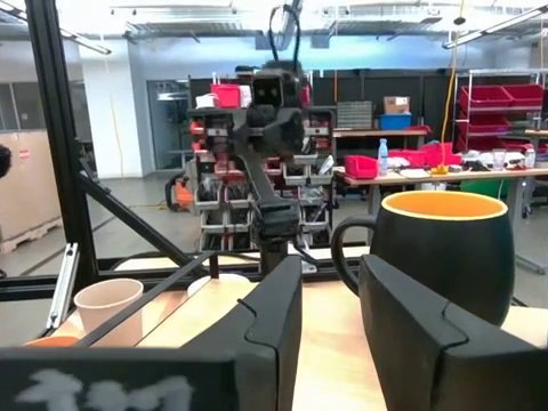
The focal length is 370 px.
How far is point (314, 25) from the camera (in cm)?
463.4
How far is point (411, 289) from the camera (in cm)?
8.0
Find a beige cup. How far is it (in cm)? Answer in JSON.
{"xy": [107, 296], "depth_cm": 48.1}
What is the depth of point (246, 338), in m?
0.06
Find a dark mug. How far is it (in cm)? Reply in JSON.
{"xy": [443, 233], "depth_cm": 22.3}
